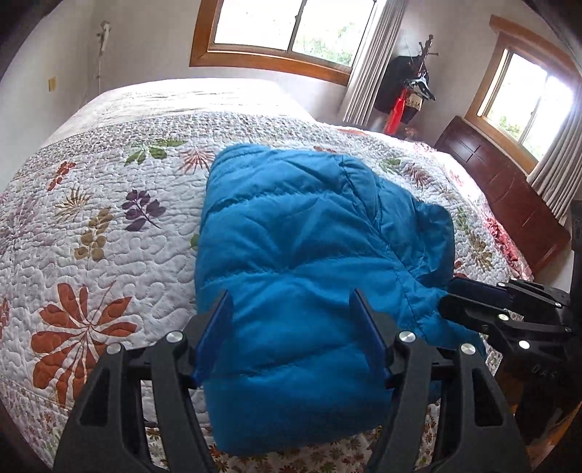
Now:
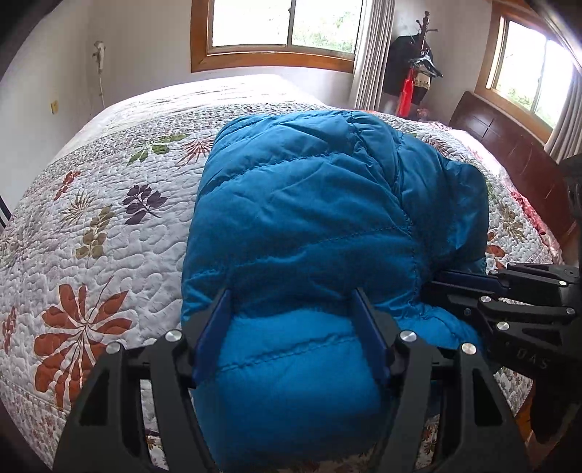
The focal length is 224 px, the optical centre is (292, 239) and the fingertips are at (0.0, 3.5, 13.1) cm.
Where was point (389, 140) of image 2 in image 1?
[372, 185]
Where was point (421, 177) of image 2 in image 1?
[396, 215]
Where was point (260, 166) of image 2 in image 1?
[265, 195]
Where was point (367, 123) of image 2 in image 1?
[356, 167]
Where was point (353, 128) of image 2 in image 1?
[343, 171]
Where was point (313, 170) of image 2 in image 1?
[310, 204]
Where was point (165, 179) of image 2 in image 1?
[163, 188]
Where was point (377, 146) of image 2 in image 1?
[362, 188]
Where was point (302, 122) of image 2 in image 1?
[301, 161]
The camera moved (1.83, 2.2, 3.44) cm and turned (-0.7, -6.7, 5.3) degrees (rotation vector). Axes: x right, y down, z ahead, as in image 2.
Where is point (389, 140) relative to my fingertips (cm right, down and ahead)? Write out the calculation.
In image 1: (372, 185)
Lens distortion: too large to triangulate
Depth ≈ 16.1 cm
Right of the camera ≈ 8.1 cm
Down from the camera ≈ -8.2 cm
From the fingertips = (right, down, depth) - fingertips = (8.1, -8.2, 16.1) - (0.0, 3.5, 13.1) = (8.1, -11.7, 3.0) cm
Is that point where the fingertips would close? no
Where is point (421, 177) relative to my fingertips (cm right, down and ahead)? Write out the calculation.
In image 1: (396, 215)
Lens distortion: too large to triangulate
Depth ≈ 14.6 cm
Right of the camera ≈ 9.8 cm
Down from the camera ≈ -4.7 cm
From the fingertips = (right, down, depth) - fingertips = (9.8, -4.7, 14.6) - (0.0, 3.5, 13.1) = (9.8, -8.2, 1.5) cm
Is that point where the fingertips would close? no
